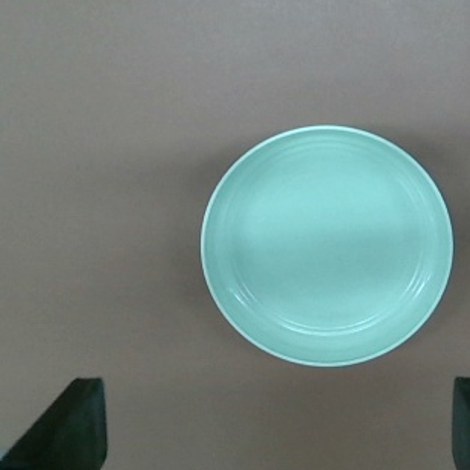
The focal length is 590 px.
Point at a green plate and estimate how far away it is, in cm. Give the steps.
Pixel: (329, 228)
Edge pixels: (201, 246), (452, 246)
Apparent size = 452 - 201 = 251 px
True size ~ 19.7 cm
Distance = focal length * true size / apparent size = 590 * 19.7 / 251 = 46.3 cm
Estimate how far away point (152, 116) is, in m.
0.471
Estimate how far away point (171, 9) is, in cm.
45.6
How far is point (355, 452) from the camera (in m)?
0.521
